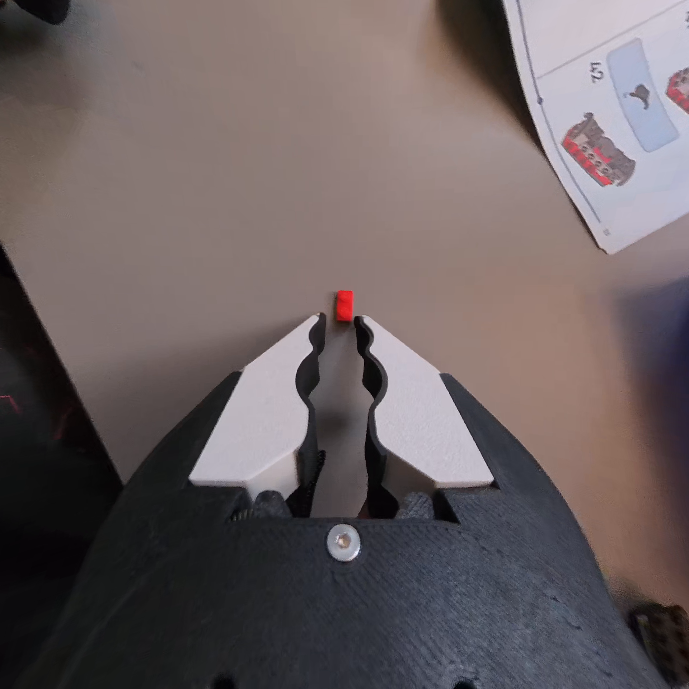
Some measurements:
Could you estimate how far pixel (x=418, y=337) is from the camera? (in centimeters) Its depth is about 15.7 centimeters.
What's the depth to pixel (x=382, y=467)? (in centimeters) Its depth is about 7.2 centimeters.
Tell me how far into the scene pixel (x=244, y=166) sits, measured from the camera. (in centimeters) Maybe 16.1 centimeters.
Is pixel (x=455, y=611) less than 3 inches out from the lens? yes
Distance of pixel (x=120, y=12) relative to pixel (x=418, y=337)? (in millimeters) That's roughly 249 millimeters.
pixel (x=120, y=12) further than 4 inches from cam yes
